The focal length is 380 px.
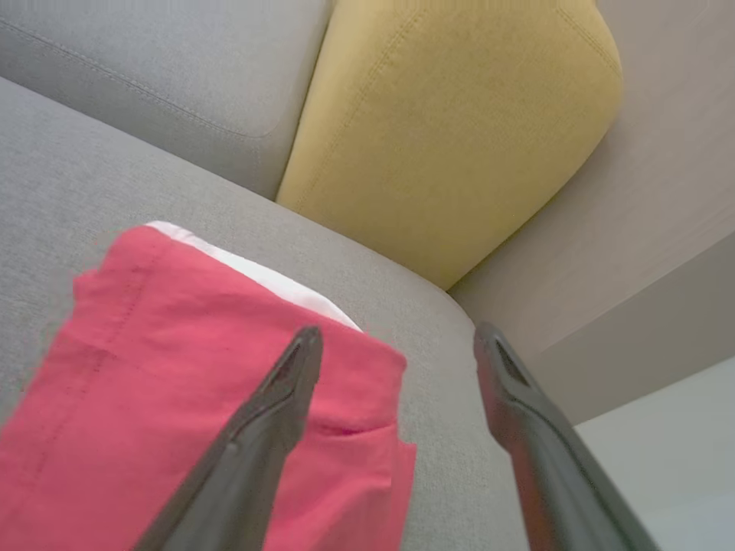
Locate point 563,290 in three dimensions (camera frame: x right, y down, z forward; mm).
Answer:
(243, 18, 451)

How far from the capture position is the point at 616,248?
0.410m

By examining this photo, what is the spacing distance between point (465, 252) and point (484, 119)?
0.649 ft

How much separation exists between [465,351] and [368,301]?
0.144m

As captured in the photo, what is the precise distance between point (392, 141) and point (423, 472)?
1.136ft

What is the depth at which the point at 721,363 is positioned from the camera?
48.2 centimetres

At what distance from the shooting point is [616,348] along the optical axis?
44.4 cm

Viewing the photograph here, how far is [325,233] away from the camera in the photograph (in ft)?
1.474

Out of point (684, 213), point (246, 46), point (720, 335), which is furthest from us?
point (246, 46)

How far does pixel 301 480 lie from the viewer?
0.159 metres

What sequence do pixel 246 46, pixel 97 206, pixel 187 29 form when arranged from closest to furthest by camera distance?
pixel 97 206 → pixel 187 29 → pixel 246 46

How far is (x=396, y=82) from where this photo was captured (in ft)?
1.325

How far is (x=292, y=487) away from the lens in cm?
15.6

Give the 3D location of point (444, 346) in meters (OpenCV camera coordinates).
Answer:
(0.089, 0.082, 0.428)

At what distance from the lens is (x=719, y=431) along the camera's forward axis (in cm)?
45.1

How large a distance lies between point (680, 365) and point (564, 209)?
27.4 cm

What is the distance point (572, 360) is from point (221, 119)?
1.822ft

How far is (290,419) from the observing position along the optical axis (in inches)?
3.16

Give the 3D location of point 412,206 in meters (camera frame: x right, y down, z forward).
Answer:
(0.059, -0.090, 0.495)

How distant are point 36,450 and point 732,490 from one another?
678 millimetres

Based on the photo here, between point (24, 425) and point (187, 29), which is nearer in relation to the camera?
point (24, 425)

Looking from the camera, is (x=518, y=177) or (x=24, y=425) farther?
(x=518, y=177)

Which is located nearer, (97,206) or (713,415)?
(97,206)
